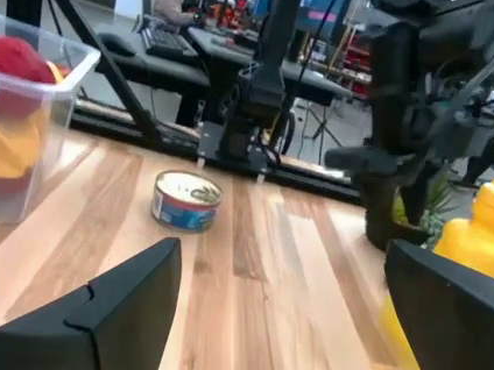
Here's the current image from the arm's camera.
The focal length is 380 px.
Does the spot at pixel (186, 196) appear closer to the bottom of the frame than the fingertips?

no

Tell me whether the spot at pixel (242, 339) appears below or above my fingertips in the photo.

below

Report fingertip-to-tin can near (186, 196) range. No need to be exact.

35 cm

